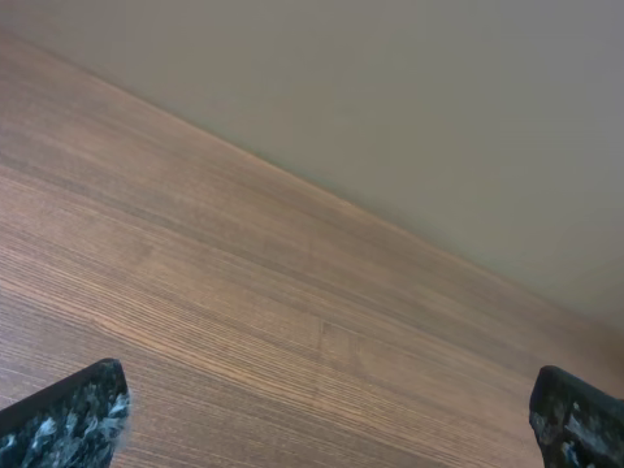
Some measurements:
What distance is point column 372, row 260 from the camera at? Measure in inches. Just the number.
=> 21.0
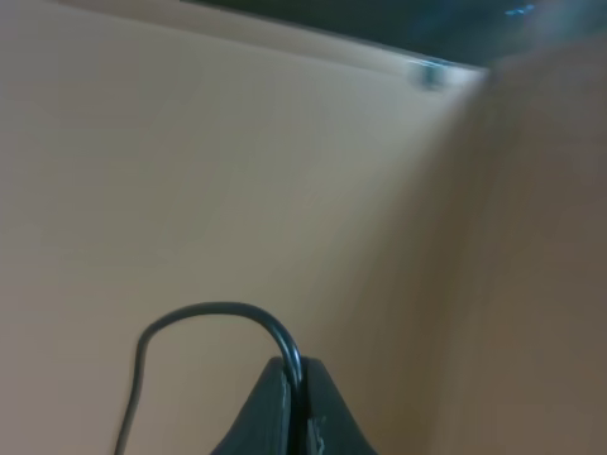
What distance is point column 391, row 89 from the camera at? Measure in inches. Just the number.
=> 25.9
